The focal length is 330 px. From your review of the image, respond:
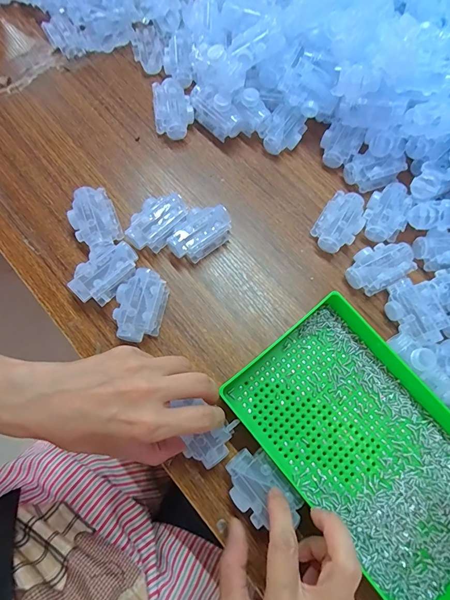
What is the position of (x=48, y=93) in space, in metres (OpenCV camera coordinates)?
(-0.216, -0.253, 0.410)

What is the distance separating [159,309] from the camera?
326mm

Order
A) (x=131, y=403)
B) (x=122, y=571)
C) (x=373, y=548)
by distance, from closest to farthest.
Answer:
(x=131, y=403) < (x=373, y=548) < (x=122, y=571)

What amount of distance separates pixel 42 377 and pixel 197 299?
0.537 ft

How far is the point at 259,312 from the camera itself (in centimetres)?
35.0

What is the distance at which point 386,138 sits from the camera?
0.37m

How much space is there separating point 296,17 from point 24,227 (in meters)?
0.38

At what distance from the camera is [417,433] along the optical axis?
1.014 feet

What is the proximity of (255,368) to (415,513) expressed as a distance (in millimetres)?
182

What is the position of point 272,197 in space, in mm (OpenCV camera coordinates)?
(56, -120, 393)

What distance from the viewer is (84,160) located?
386 mm

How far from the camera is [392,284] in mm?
351

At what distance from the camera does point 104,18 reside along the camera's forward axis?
433 mm

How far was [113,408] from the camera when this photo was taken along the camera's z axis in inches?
8.71

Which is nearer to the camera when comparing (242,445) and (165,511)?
(242,445)

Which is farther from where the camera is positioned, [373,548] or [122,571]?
[122,571]

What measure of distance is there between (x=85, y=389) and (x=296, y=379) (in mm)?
189

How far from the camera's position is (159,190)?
383 mm

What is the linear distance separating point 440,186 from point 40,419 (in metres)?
0.42

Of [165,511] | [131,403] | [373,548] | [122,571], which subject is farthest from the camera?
[165,511]

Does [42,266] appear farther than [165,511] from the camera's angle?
No

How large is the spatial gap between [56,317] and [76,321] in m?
0.02

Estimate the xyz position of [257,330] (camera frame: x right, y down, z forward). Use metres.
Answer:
(0.033, 0.031, 0.344)
